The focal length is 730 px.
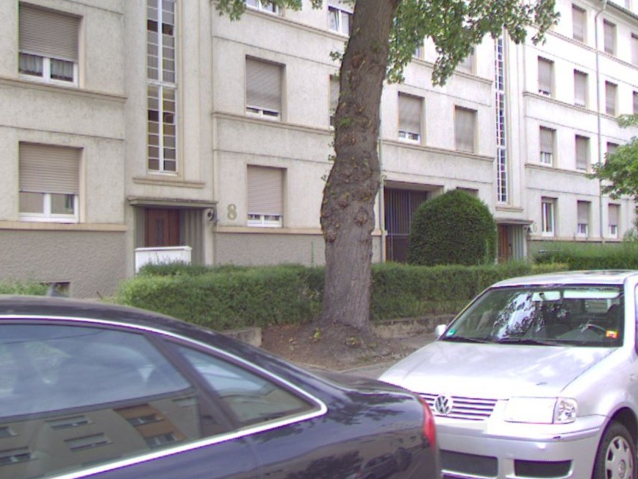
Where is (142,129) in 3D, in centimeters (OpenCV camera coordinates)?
(-444, -264, 1784)

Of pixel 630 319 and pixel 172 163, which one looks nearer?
pixel 630 319

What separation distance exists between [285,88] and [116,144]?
626cm

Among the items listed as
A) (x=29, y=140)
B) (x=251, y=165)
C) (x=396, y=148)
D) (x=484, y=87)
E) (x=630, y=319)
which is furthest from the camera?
(x=484, y=87)

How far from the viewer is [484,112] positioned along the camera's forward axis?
1168 inches

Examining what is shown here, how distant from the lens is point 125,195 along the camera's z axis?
56.5 feet

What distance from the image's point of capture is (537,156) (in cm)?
3289

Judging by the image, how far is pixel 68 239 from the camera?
52.5 ft

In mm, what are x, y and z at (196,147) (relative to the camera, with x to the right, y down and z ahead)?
(-3269, -2345, 19073)

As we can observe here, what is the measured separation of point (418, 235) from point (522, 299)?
11.3 metres

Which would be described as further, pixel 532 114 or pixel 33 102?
pixel 532 114

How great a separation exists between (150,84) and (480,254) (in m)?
9.15

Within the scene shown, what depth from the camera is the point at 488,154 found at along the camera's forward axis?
29749 mm

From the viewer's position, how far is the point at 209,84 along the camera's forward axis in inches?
763

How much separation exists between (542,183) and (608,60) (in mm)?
9542

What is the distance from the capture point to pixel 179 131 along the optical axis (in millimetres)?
18964

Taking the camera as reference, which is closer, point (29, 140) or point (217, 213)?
point (29, 140)

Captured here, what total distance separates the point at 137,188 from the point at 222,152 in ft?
9.44

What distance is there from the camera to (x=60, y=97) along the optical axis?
15928mm

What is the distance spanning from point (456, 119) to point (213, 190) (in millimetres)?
12177

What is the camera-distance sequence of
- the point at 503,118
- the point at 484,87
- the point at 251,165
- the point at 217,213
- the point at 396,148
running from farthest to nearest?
the point at 503,118 → the point at 484,87 → the point at 396,148 → the point at 251,165 → the point at 217,213

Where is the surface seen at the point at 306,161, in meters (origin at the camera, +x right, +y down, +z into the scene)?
(-0.45, -2.25, 22.02)

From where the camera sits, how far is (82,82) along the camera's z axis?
1643cm
